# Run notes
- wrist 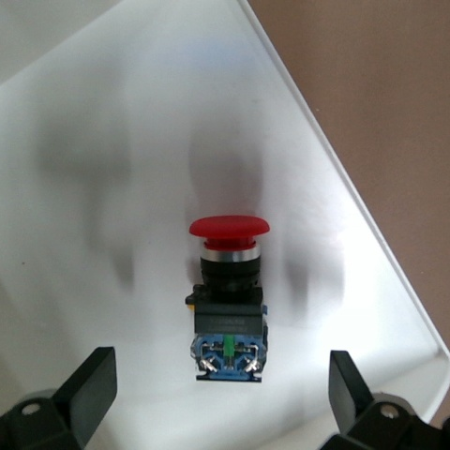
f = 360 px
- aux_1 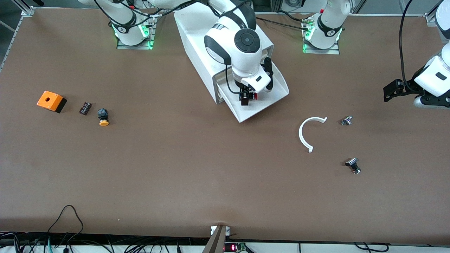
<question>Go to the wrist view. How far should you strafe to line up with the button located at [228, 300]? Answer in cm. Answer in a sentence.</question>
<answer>With respect to the gripper tips, the lateral displacement of the button located at [228, 300] is 0.1 centimetres right.</answer>
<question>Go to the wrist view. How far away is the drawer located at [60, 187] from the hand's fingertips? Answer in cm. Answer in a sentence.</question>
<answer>The Euclidean distance from the gripper fingertips to the drawer located at [60, 187] is 13.2 centimetres.</answer>
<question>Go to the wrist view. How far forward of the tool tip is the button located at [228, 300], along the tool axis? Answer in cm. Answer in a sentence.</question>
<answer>Along the tool axis, the button located at [228, 300] sits beyond the tool tip by 1.2 centimetres.</answer>
